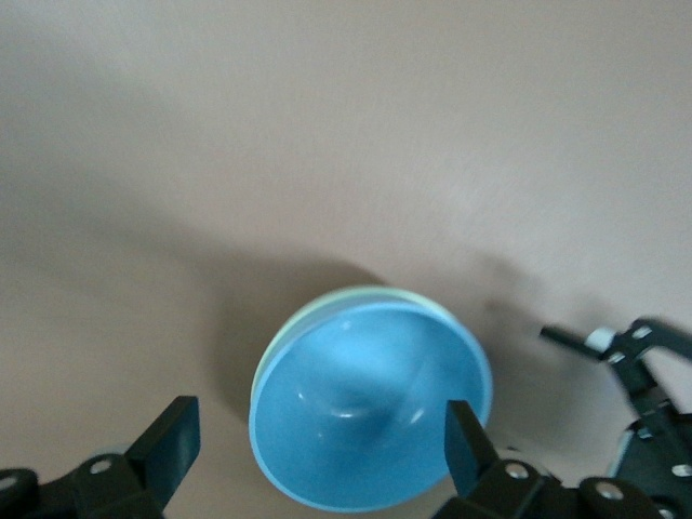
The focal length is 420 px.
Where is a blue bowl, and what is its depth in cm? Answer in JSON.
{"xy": [359, 375], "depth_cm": 28.1}
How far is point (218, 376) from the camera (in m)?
0.280
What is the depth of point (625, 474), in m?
0.224
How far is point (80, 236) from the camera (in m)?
0.247
